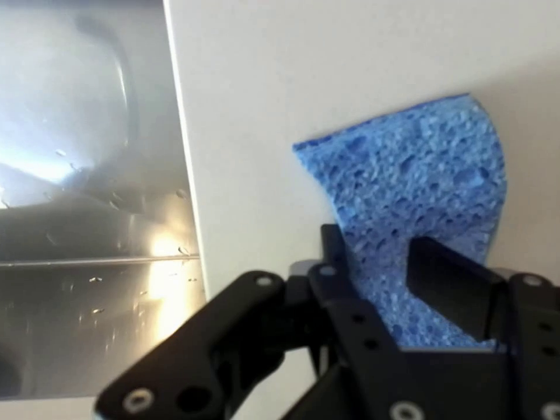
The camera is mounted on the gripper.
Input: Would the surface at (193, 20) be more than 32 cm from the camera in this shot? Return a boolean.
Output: false
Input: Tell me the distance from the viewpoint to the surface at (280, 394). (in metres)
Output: 0.202 m
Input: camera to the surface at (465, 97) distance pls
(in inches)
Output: 5.7 in
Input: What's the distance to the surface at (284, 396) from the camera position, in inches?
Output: 8.0 in
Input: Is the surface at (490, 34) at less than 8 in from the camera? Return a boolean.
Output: true
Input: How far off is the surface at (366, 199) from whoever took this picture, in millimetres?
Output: 155 mm
